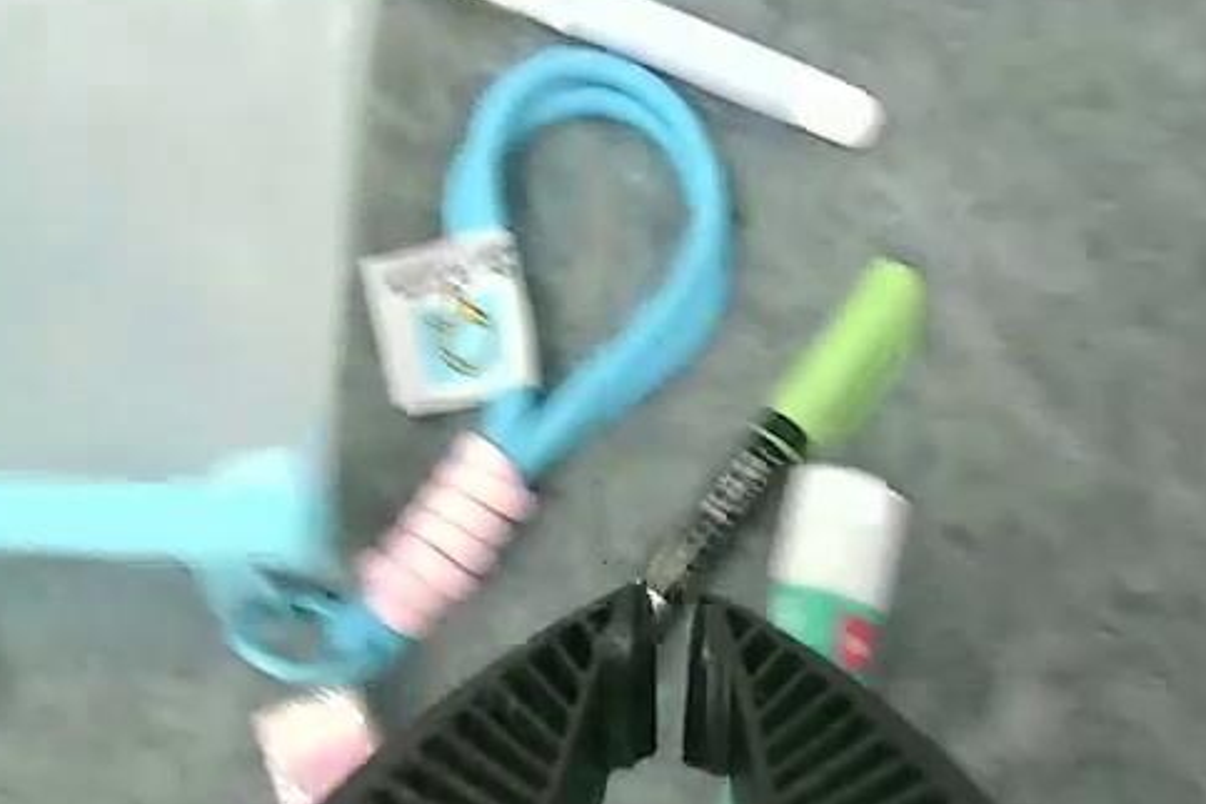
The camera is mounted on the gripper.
The paper label at (445, 300) has a width of 0.028 metres.
The actual distance between the paper label at (445, 300) and the glue stick at (840, 525) is close to 0.086 metres.
